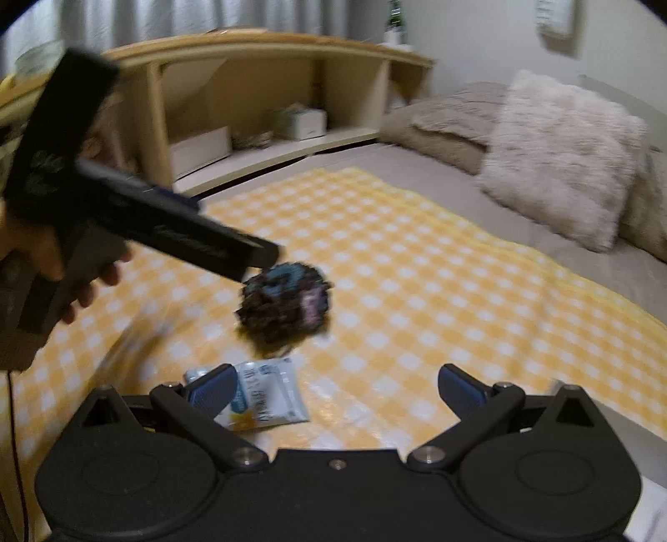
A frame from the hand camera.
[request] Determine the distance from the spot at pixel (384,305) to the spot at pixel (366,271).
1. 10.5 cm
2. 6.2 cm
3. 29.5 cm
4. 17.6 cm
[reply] 2.
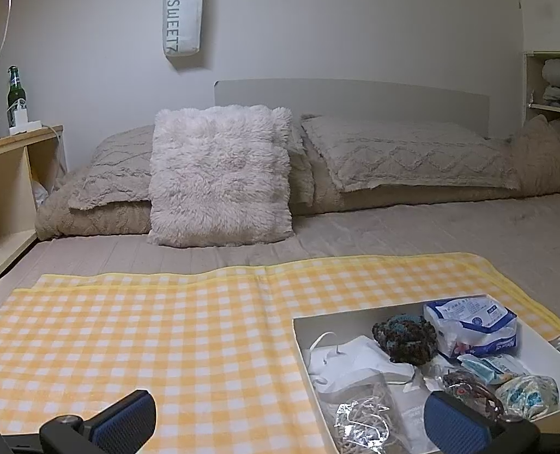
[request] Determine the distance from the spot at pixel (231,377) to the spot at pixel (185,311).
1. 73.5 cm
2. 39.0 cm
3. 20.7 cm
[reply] 3.
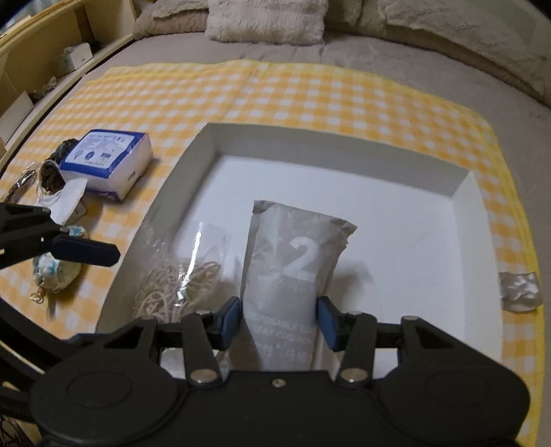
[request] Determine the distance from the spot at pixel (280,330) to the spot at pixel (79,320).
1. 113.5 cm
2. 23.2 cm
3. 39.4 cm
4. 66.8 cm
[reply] 2.
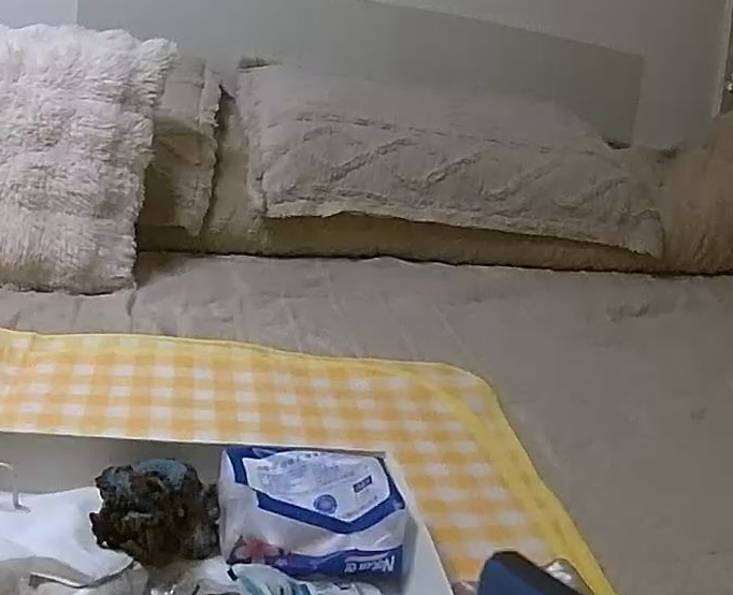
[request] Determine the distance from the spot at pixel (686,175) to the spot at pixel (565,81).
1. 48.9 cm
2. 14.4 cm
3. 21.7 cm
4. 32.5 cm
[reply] 4.
